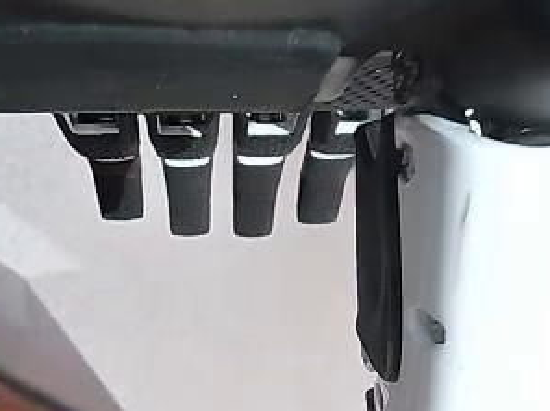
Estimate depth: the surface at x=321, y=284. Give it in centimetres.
About 109.9 centimetres from the camera.
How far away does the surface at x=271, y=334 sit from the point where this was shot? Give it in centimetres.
Roughly 102.7 centimetres.
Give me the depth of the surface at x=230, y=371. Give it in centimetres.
Roughly 96.8 centimetres.
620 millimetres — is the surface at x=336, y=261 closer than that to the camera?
Nope
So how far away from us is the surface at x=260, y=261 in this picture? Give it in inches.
Looks like 38.1 inches.
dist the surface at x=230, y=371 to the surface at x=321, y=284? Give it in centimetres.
24.2 centimetres
